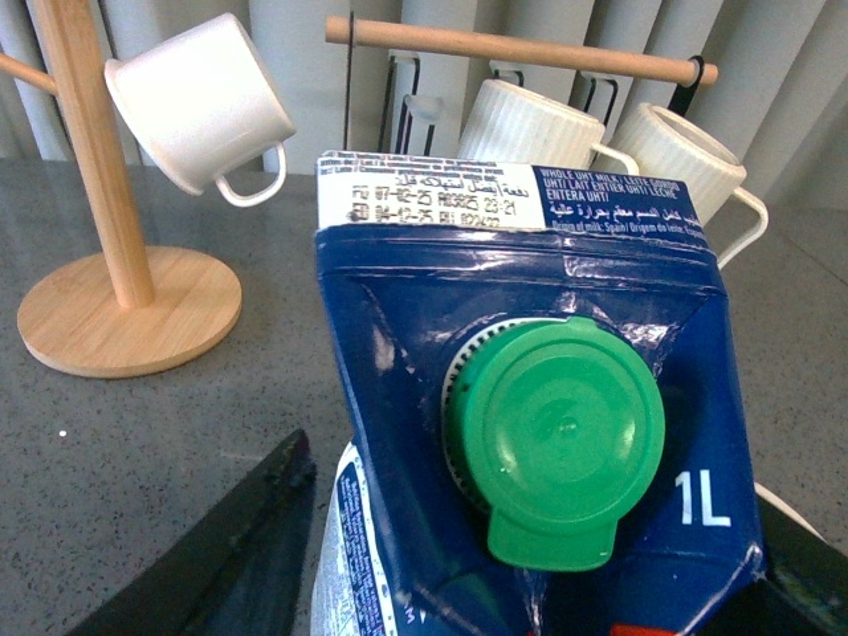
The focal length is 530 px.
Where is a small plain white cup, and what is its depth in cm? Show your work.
Pixel: (200, 104)
Endpoints: (146, 150), (273, 87)
Size in pixels = sqrt((273 - 146)^2 + (150 - 87)^2) = 142 px
Real size ≈ 6.7 cm
Depth = focal length * real size / size in pixels = 530 * 6.7 / 142 = 25.0 cm
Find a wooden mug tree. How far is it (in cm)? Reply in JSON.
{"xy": [111, 253], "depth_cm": 30.3}
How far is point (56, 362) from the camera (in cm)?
28.8
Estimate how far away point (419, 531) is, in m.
0.06
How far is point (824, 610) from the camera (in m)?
0.06
